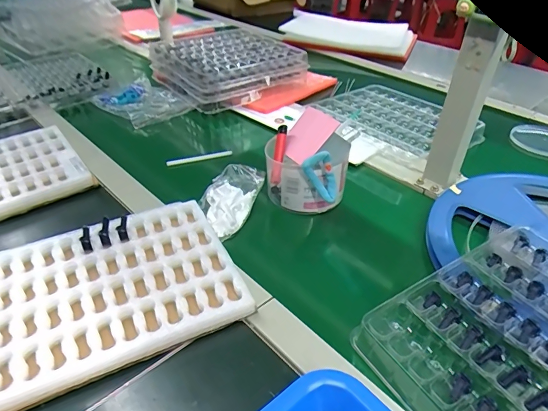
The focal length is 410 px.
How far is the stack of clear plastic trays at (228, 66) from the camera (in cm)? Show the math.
Opposite edges: (155, 79), (307, 53)
Physical span ≈ 33.2 cm
Span in the image = √((307 − 155)² + (79 − 53)²) = 154 px
Distance from the camera = focal length × physical span / span in the image = 410 × 33.2 / 154 = 88.4 cm
